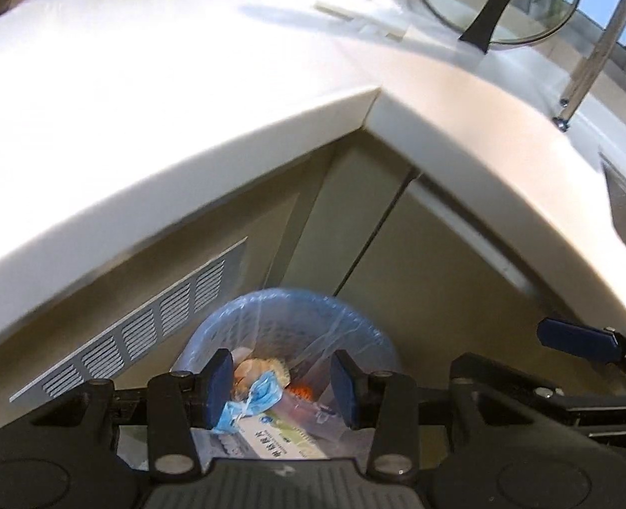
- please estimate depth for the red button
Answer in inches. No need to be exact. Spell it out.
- Can't see any red button
